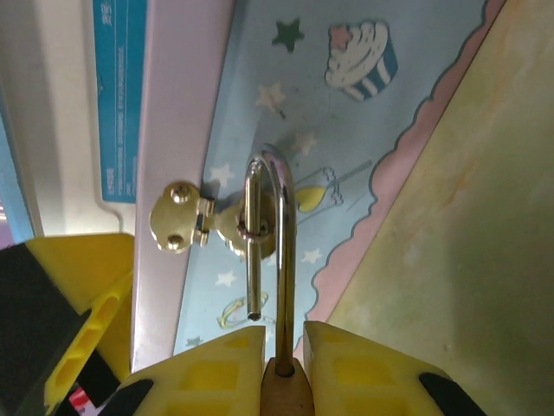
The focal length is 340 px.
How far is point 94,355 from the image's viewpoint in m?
0.178

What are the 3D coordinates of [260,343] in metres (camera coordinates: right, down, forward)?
(-0.004, 0.031, 0.078)

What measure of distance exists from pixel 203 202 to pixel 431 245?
6.2cm

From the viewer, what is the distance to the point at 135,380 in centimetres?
6.4

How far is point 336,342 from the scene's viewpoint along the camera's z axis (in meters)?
0.078

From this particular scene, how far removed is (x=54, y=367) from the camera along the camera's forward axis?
10.8 centimetres

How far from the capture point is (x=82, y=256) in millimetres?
122

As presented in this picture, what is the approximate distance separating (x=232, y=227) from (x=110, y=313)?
7.4cm

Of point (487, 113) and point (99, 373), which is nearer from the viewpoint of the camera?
point (487, 113)

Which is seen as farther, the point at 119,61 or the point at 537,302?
the point at 119,61

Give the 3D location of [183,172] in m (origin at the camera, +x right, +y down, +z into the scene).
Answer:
(-0.024, -0.009, 0.086)

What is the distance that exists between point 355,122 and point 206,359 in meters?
0.067

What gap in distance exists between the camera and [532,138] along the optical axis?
0.066 metres

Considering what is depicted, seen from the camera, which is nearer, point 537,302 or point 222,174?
point 537,302

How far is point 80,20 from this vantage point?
0.623ft

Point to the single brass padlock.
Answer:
(283, 397)

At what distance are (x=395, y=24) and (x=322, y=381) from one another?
0.252 feet

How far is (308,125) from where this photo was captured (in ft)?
0.282
